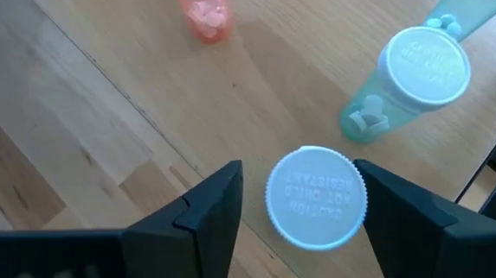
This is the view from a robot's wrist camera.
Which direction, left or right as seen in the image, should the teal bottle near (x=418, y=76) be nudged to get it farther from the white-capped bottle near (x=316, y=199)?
right
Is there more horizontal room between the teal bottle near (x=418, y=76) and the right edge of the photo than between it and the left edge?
no
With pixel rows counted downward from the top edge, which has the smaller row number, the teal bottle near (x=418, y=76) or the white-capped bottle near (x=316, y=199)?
the teal bottle
